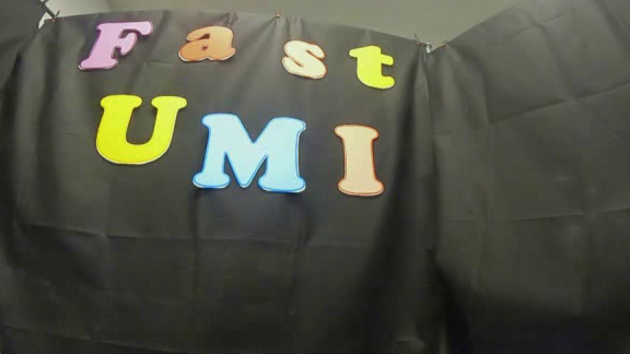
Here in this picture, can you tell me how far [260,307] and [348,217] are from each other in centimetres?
43.4

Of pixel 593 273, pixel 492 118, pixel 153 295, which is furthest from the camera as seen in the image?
pixel 492 118

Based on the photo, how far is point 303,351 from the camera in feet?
3.188

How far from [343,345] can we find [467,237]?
0.553m

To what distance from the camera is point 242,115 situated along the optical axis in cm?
124.2

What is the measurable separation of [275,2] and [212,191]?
2144 mm

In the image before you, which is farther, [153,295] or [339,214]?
[339,214]

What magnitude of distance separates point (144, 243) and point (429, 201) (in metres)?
0.955

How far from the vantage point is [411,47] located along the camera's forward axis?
1618 millimetres

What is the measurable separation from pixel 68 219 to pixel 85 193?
11.2 cm

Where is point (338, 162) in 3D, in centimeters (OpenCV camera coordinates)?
(8.2, -6.0, 124.1)

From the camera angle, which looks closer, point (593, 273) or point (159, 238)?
point (593, 273)

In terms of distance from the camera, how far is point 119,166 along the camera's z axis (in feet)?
3.533

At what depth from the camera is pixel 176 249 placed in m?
1.000

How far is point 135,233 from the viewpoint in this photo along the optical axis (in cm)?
99.6

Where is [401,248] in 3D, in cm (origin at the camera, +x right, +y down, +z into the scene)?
(29.4, 26.6, 115.3)

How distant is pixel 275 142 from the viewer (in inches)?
48.05

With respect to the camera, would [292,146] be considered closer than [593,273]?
No

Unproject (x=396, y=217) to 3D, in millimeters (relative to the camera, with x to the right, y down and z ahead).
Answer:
(283, 155, 1211)

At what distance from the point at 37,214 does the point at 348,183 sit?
3.514 ft

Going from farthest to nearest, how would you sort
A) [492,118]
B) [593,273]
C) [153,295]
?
[492,118]
[153,295]
[593,273]

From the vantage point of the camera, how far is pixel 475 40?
1.350m

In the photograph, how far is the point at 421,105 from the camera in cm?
139.8
